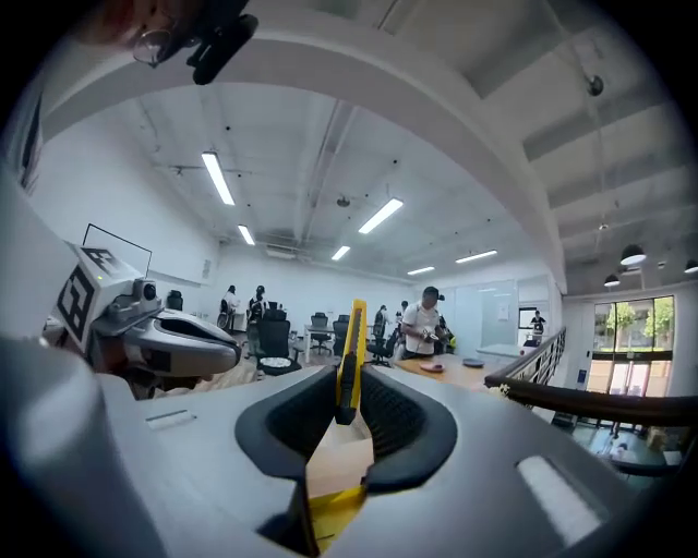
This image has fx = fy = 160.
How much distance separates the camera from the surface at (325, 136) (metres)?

1.74 m

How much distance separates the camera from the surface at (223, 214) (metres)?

3.58 m

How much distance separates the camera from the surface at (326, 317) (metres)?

4.85 m

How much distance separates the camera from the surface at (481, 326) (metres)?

4.04 m

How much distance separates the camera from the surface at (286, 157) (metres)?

2.17 m

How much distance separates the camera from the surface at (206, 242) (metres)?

4.02 m

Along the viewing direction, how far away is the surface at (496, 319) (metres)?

3.66 m

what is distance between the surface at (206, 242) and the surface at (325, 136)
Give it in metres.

4.66 m

